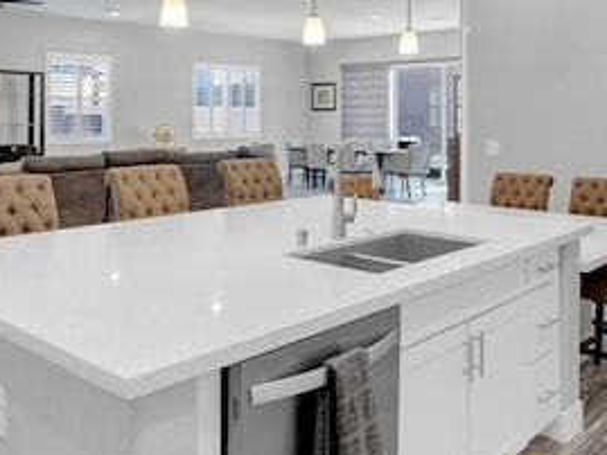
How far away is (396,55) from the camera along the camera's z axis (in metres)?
12.0

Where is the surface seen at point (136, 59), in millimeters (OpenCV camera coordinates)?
(-2894, -2945, 11030)

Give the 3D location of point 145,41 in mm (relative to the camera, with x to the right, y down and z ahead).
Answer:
(-2764, -3286, 11092)

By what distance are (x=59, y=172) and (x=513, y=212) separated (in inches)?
164

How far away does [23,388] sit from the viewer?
5.32 ft

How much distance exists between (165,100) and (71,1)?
120 inches

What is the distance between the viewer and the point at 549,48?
5.13 metres

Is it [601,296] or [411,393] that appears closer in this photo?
[411,393]

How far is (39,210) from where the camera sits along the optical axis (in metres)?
3.19

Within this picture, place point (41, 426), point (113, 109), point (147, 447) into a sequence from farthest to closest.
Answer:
point (113, 109) > point (41, 426) > point (147, 447)

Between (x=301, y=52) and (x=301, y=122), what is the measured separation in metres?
1.48

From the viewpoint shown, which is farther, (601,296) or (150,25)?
(150,25)

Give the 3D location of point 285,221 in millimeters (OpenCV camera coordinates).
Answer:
(-85, -43, 3083)

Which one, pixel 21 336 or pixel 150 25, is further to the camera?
pixel 150 25

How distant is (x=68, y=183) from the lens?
591 centimetres

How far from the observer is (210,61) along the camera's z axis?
12.0 m

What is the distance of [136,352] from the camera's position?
4.36ft

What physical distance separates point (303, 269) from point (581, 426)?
1.74 meters

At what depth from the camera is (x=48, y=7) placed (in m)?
9.22

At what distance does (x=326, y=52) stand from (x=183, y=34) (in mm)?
3124

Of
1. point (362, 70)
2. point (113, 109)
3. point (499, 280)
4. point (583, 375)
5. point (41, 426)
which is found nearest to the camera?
point (41, 426)

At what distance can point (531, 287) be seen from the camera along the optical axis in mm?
2579

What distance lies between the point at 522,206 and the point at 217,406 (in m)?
3.32
